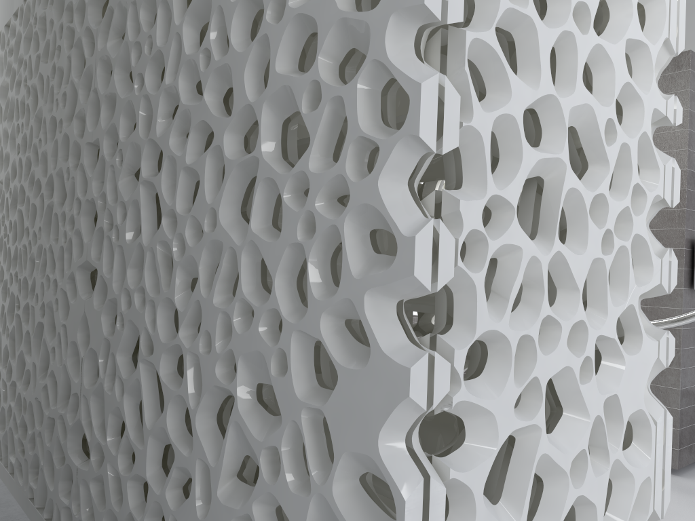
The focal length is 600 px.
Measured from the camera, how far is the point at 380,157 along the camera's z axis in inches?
49.6

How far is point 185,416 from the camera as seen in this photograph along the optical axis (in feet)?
7.05

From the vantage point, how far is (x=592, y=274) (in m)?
1.69

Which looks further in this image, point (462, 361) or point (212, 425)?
point (212, 425)

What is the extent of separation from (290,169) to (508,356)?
72cm

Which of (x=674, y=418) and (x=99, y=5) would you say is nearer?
(x=99, y=5)

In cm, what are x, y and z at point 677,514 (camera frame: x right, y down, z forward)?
(184, 141, 335)

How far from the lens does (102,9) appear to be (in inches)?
117

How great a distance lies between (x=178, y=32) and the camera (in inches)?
80.9

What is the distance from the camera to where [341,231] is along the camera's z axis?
135 centimetres

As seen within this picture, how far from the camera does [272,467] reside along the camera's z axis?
1571mm

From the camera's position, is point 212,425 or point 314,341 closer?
point 314,341

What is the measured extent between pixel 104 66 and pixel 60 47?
759 mm

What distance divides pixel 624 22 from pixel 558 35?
406mm

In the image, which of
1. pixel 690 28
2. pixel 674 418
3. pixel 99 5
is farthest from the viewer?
pixel 690 28

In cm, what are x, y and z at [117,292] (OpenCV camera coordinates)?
(-92, 13, 242)

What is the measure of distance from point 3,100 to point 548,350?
14.3 feet

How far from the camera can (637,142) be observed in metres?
1.78

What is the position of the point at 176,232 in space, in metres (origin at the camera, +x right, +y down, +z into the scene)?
(-0.57, -0.09, 2.01)

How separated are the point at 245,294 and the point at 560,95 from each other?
980mm

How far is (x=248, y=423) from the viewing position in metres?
1.63

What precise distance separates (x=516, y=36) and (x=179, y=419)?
1551mm

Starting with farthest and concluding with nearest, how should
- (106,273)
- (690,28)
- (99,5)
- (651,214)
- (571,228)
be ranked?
(690,28)
(99,5)
(106,273)
(651,214)
(571,228)
